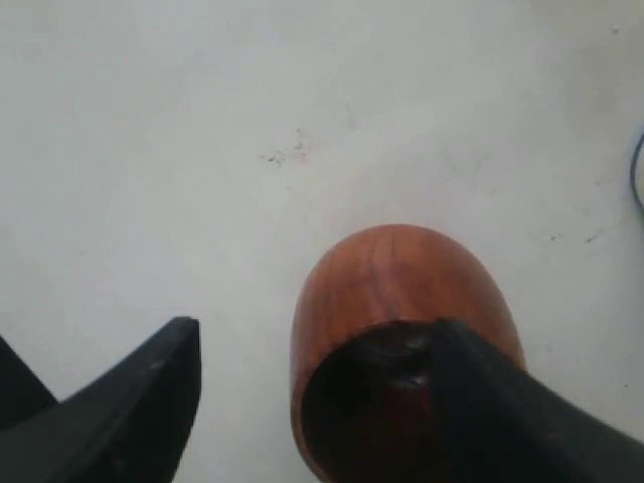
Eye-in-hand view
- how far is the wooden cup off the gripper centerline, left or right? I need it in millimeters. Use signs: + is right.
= 15
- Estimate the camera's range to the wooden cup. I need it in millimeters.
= 135
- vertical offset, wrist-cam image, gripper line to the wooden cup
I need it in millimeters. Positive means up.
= 5
